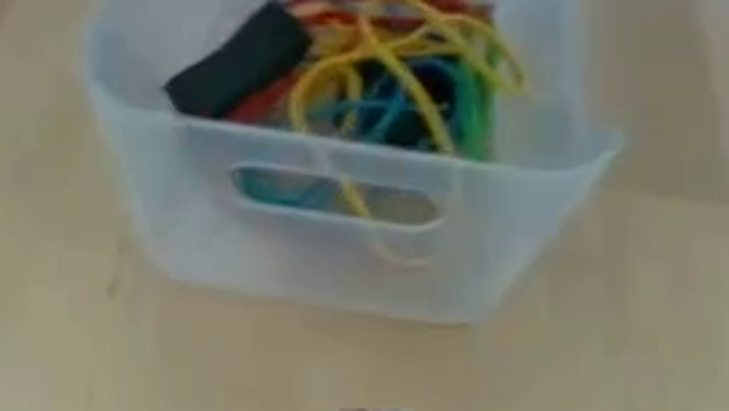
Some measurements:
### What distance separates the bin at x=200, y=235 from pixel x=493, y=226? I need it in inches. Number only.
3.3

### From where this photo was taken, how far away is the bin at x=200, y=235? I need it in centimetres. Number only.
25.4

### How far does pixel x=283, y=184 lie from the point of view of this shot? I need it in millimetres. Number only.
233

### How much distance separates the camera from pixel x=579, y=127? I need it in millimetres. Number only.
345

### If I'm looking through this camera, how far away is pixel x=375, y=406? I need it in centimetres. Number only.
25.6

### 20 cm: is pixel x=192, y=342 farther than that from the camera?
Yes

